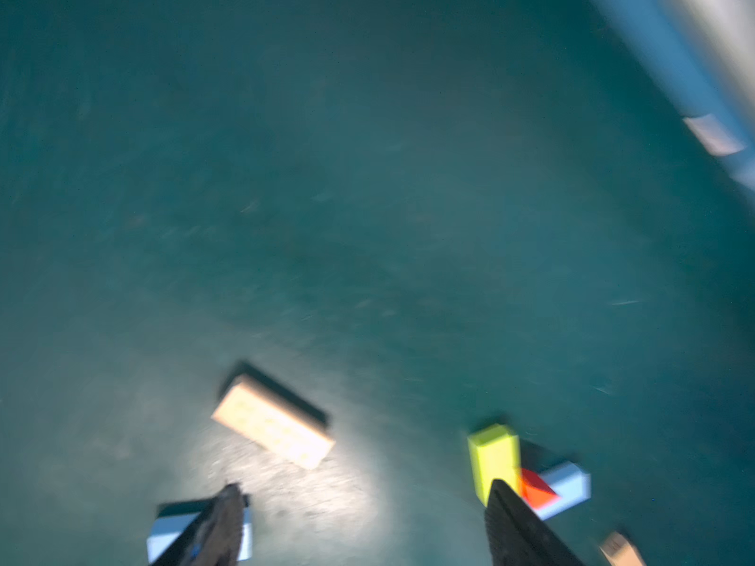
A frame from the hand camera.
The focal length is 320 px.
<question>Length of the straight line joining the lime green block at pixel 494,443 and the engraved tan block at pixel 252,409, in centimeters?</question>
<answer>18.9 centimeters</answer>
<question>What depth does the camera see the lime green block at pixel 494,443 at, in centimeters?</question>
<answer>25.7 centimeters</answer>
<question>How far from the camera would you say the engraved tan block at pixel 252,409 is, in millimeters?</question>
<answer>204 millimeters</answer>
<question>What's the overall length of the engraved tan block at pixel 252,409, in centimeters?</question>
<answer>7.9 centimeters</answer>
